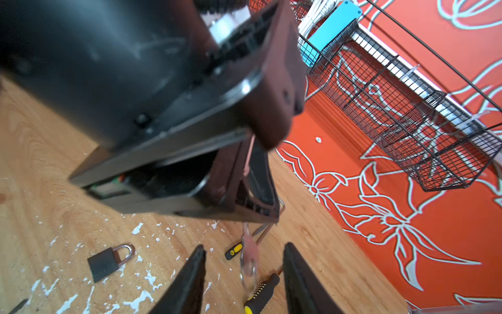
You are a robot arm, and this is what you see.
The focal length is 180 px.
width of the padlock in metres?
0.03 meters
